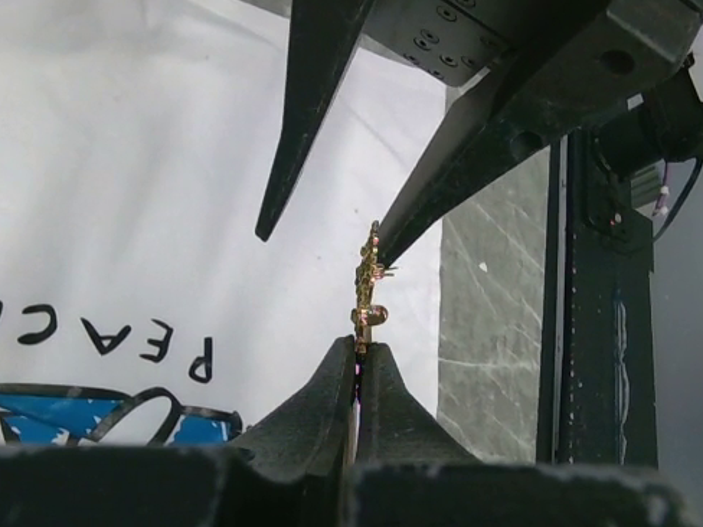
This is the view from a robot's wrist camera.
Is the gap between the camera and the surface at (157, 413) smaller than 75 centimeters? yes
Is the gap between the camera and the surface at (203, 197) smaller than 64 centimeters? yes
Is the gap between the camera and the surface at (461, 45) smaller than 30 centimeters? yes
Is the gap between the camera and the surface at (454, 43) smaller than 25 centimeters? yes
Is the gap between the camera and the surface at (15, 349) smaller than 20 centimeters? no
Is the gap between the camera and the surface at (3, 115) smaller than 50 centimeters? yes
